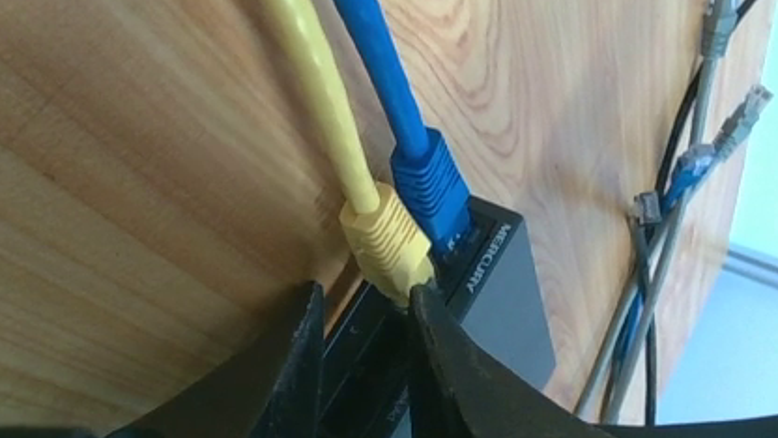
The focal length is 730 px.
What's the distance from the claw tips to the yellow plug, in inches? Answer in JSON.
Answer: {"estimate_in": 0.6}
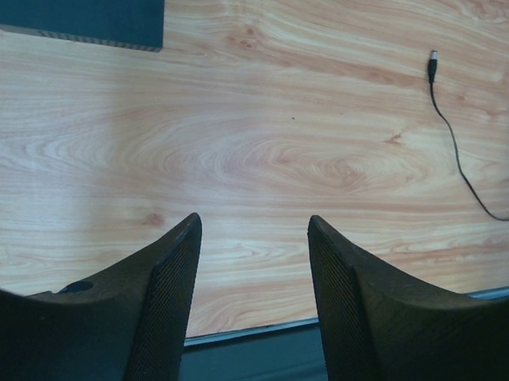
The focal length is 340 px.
What's the distance from the claw tips to the matte black box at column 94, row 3, in inches? Answer in JSON.
Answer: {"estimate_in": 7.1}
